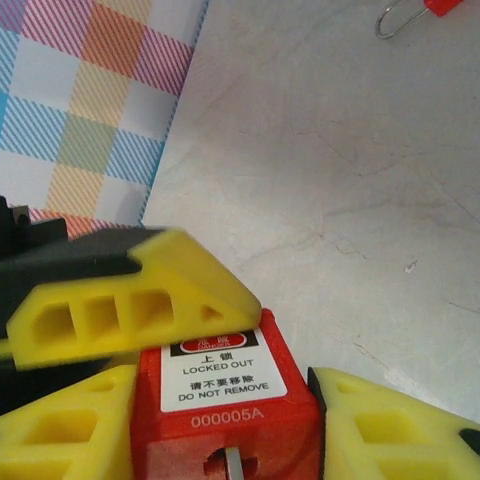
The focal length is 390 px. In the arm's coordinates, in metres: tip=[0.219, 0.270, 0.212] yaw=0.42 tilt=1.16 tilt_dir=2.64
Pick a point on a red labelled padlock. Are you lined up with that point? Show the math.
Red labelled padlock: pixel (224, 385)
Spot straight below the gripper: (225, 389)
Gap right in the picture ≈ 0.009 m
Gap up in the picture ≈ 0.000 m
Picture right, in the arm's axes = (cos(yaw), sin(yaw)) = (cos(0.42), sin(0.42)) = (0.913, 0.408)
Picture up, in the arm's axes = (-sin(yaw), cos(yaw)) = (-0.408, 0.913)
Move = gap right * picture right + gap up * picture up = 0.009 * (0.913, 0.408) + 0.000 * (-0.408, 0.913) = (0.008, 0.004) m
New position = tip + move = (0.219, 0.270) + (0.008, 0.004) = (0.227, 0.274) m
Distance to move = sqrt(0.008^2 + 0.004^2) = 0.009 m
Lined up (within 0.02 m)? 0.009 < 0.02, so yes
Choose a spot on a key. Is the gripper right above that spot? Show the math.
Key: pixel (229, 463)
Spot straight below the gripper: (225, 389)
Gap right in the picture ≈ 0.013 m
Gap up in the picture ≈ -0.013 m
Picture right, in the arm's axes = (cos(yaw), sin(yaw)) = (cos(0.42), sin(0.42)) = (0.913, 0.408)
Picture up, in the arm's axes = (-sin(yaw), cos(yaw)) = (-0.408, 0.913)
Move = gap right * picture right + gap up * picture up = 0.013 * (0.913, 0.408) + (-0.013) * (-0.408, 0.913) = (0.017, -0.007) m
New position = tip + move = (0.219, 0.270) + (0.017, -0.007) = (0.236, 0.263) m
Distance to move = sqrt(0.017^2 + (-0.007)^2) = 0.018 m
Lined up (within 0.02 m)? 0.018 < 0.02, so yes
